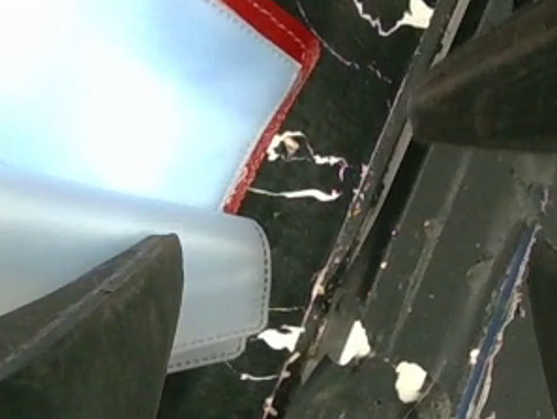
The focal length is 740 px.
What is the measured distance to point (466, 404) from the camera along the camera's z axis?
257mm

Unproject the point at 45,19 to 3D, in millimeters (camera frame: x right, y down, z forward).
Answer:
(-46, -38, 150)

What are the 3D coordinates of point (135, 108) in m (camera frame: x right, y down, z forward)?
(-0.030, -0.022, 0.163)

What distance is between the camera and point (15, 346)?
0.303 feet

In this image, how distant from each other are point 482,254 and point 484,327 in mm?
27

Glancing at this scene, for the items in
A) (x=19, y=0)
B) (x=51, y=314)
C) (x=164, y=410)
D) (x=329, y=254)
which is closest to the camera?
(x=51, y=314)

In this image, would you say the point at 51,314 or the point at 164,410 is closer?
the point at 51,314

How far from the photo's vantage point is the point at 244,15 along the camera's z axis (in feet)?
0.573

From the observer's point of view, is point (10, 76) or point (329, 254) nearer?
point (10, 76)

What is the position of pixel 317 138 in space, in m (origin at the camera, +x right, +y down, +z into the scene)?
(0.011, -0.020, 0.206)

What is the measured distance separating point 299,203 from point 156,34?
0.214 ft

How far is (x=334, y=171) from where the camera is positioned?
211 millimetres

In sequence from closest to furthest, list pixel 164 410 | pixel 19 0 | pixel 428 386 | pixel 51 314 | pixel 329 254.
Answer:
pixel 51 314 < pixel 19 0 < pixel 164 410 < pixel 329 254 < pixel 428 386

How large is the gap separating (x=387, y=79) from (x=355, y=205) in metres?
0.039

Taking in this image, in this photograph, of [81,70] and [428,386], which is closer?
[81,70]

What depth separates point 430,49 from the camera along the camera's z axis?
226 mm

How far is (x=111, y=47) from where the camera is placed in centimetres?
15.8

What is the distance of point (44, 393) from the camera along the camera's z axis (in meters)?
0.088

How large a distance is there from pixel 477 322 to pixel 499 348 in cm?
1.5

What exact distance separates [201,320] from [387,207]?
84 mm

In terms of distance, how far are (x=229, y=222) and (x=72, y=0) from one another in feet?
0.186

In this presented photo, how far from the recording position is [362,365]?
0.230m

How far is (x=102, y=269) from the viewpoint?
0.408 feet
